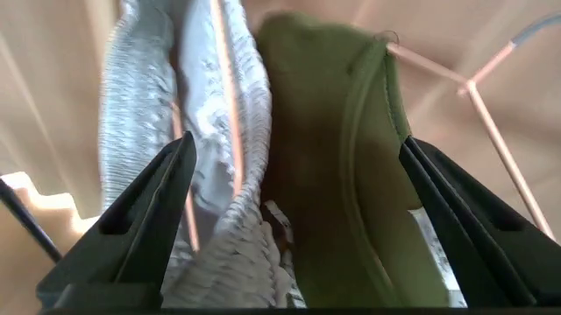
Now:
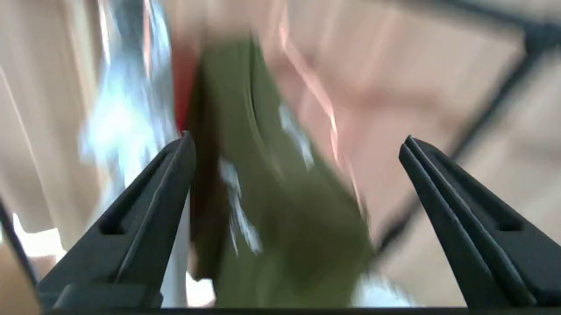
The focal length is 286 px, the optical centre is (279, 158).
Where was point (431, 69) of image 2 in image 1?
out of view
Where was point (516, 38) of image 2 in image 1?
out of view
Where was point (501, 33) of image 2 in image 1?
out of view
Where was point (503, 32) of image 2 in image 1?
out of view
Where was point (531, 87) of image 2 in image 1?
out of view
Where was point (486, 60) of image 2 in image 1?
out of view
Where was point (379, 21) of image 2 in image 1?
[548, 31]
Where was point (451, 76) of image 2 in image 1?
out of view
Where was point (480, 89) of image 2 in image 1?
out of view
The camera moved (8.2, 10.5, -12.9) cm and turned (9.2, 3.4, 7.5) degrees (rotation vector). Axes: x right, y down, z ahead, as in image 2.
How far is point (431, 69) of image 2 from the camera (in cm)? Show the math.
Same point in image 1: out of view, so can't triangulate
Depth: about 49.8 cm
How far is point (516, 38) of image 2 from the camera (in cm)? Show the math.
Same point in image 1: out of view, so can't triangulate
Depth: about 46.1 cm
